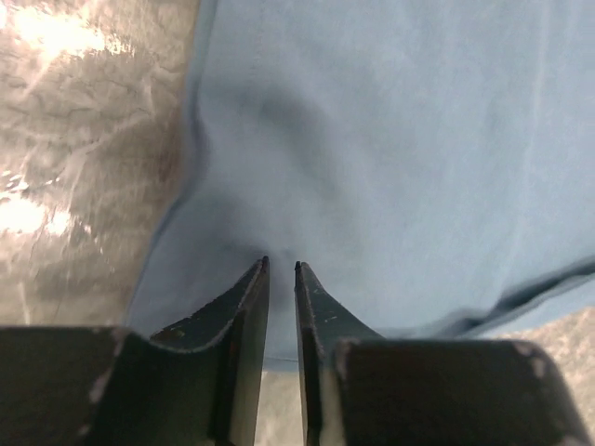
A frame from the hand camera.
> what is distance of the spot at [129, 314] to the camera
14.1 centimetres or so.
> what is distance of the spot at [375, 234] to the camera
18.7 centimetres or so.
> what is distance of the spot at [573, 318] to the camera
32.5 centimetres or so.
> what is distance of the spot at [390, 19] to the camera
15.1 centimetres or so.
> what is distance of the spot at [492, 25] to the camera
17.7 centimetres or so.
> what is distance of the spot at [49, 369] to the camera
3.2 centimetres or so.
